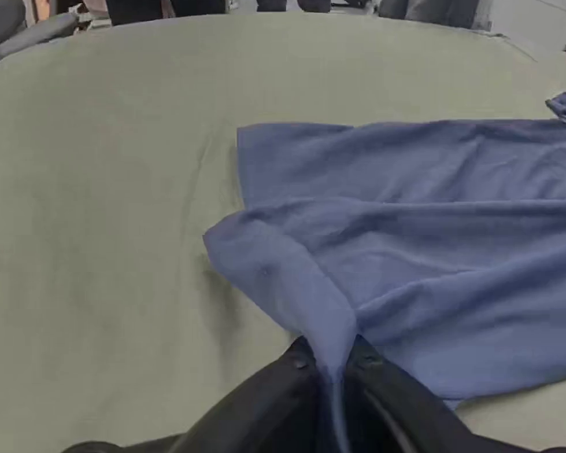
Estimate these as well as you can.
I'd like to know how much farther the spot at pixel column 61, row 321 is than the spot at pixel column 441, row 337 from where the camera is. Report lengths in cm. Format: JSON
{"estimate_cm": 3.8}
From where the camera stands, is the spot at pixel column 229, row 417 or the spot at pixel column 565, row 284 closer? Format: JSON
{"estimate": "spot at pixel column 229, row 417"}
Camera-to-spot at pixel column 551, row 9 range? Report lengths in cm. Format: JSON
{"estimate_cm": 188.1}
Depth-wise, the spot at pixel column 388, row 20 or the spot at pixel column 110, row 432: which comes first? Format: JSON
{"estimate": "spot at pixel column 110, row 432"}
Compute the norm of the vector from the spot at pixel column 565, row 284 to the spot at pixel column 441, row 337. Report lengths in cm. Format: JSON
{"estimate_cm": 10.5}
